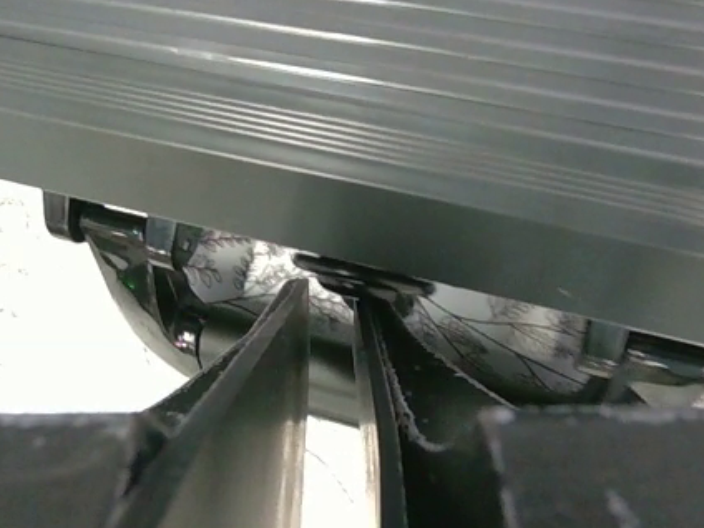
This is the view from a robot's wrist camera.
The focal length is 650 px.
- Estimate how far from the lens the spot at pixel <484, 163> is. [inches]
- Looks like 3.1 inches.
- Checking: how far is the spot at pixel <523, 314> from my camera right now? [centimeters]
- The camera is 17.4 centimeters from the spot at pixel <523, 314>.
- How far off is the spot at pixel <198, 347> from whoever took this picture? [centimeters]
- Approximately 17.0 centimeters.
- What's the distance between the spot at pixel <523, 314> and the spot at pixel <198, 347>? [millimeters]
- I get 86 millimeters.
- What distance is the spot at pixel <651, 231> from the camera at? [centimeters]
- The spot at pixel <651, 231> sits about 7.5 centimeters away.
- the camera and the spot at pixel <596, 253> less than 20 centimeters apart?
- yep
